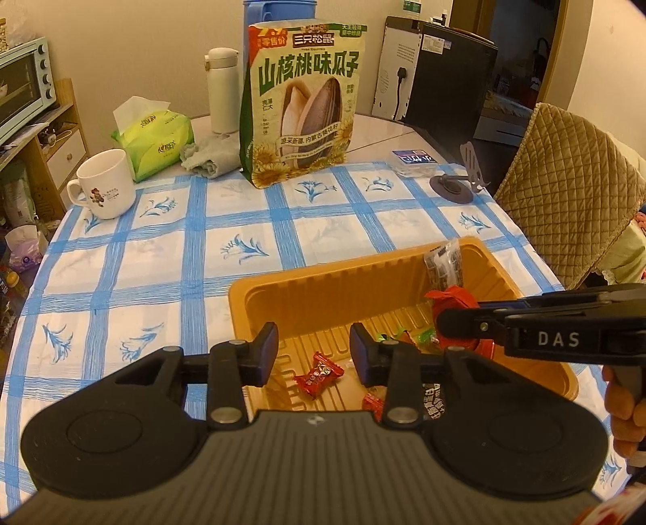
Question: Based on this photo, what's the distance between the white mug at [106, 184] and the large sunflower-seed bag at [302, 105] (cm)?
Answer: 30.1 centimeters

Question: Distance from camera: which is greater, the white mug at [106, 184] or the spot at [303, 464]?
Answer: the white mug at [106, 184]

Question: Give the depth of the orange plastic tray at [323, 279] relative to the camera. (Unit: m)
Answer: 0.261 meters

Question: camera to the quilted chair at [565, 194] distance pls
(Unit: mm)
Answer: 612 millimeters

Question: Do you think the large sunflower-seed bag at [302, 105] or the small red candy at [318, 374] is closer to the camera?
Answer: the small red candy

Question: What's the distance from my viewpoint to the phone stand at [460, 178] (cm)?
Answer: 50.2 centimeters

